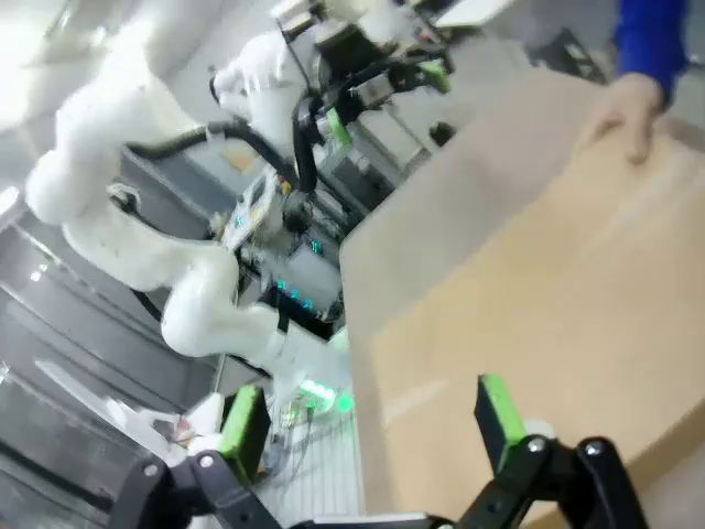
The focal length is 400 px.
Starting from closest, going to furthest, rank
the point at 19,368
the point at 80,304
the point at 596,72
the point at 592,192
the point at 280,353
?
the point at 592,192, the point at 280,353, the point at 596,72, the point at 19,368, the point at 80,304

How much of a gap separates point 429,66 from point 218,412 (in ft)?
3.064

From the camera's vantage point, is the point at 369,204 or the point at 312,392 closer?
the point at 312,392

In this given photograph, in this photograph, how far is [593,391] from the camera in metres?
0.200

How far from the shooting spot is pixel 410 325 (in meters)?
0.383

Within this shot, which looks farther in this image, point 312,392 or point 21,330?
point 21,330

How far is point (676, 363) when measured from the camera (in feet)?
0.533

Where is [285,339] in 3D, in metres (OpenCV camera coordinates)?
(-0.127, 0.120, 0.725)

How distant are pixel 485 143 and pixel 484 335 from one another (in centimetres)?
50.2

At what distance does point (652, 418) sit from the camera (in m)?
0.154

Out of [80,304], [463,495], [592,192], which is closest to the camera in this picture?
[463,495]

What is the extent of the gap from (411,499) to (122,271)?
0.552 metres

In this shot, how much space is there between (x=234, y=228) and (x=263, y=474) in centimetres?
178.0

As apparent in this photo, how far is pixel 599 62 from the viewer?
167.3 cm

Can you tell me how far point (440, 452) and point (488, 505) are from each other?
0.204 m

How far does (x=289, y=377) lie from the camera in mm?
757

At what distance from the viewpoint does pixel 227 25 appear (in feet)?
13.038

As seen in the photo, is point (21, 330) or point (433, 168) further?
point (21, 330)

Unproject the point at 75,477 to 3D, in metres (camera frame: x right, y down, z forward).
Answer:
(-2.024, 1.467, 2.104)

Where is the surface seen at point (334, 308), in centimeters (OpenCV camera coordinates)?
(-12.7, 20.9, 255.1)

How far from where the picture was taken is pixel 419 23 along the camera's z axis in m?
3.574

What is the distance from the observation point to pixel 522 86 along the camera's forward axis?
69.2cm

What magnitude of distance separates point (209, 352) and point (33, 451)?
2.675 m
